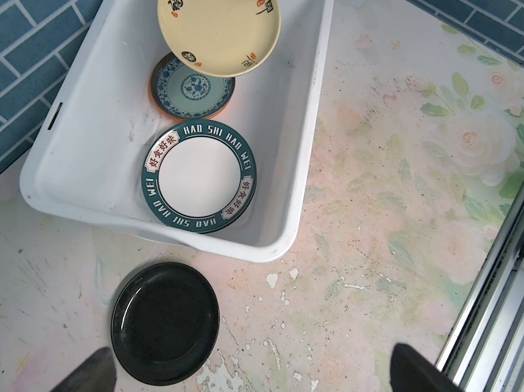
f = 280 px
forward gap from fingertips along the gripper's pointing direction to the black plate at pixel (165, 322): 0.22 m
